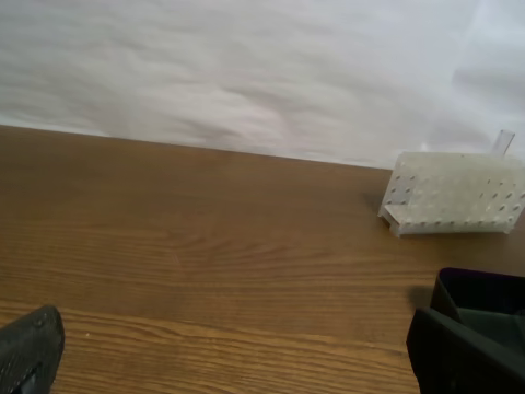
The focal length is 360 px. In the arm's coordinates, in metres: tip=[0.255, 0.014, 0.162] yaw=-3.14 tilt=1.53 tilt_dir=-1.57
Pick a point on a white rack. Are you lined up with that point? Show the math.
White rack: pixel (454, 192)
Where the gripper would land, going straight down: below the picture
Error right in the picture ~ 0.264 m
Error up in the picture ~ 0.336 m
Picture right, in the arm's axes = (cos(yaw), sin(yaw)) = (cos(-3.14), sin(-3.14)) = (-1.000, -0.002)
Picture up, in the arm's axes = (-sin(yaw), cos(yaw)) = (0.002, -1.000)
Move = error right * picture right + error up * picture up = 0.264 * (-1.000, -0.002) + 0.336 * (0.002, -1.000) = (-0.263, -0.337) m
Target = tip + move = (0.255, 0.014) + (-0.263, -0.337) = (-0.008, -0.323) m
Length of the move = sqrt((-0.263)**2 + (-0.337)**2) = 0.427 m
Lined up (within 0.02 m)? 0.427 >= 0.02, so no
